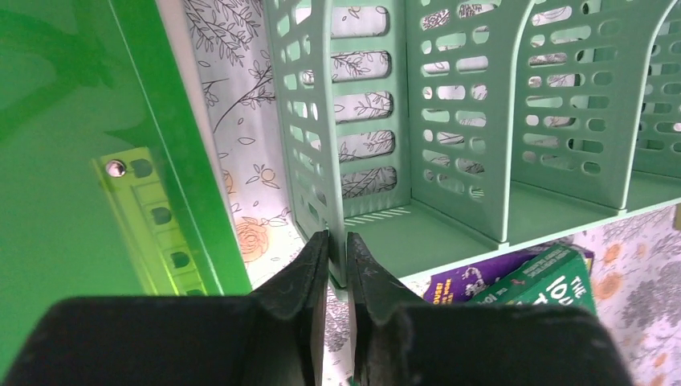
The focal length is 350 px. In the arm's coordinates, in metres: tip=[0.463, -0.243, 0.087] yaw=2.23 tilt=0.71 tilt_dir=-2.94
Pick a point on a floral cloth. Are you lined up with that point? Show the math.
Floral cloth: at (634, 244)
Where the gripper would land if it went straight down: (316, 219)
Error right in the picture ≈ 0.349 m
Error up in the picture ≈ -0.078 m
Picture right, in the arm's axes = (cos(yaw), sin(yaw)) = (cos(2.23), sin(2.23)) = (-0.612, 0.790)
Picture up, in the arm's axes = (-sin(yaw), cos(yaw)) = (-0.790, -0.612)
Move = error right · picture right + error up · picture up = 0.349 · (-0.612, 0.790) + (-0.078) · (-0.790, -0.612) = (-0.152, 0.323) m
Goal = tip + move = (0.463, -0.243) + (-0.152, 0.323) = (0.311, 0.080) m
Length of the move = √((-0.152)² + 0.323²) = 0.357 m
Lined up (within 0.02 m)? 0.357 ≥ 0.02, so no
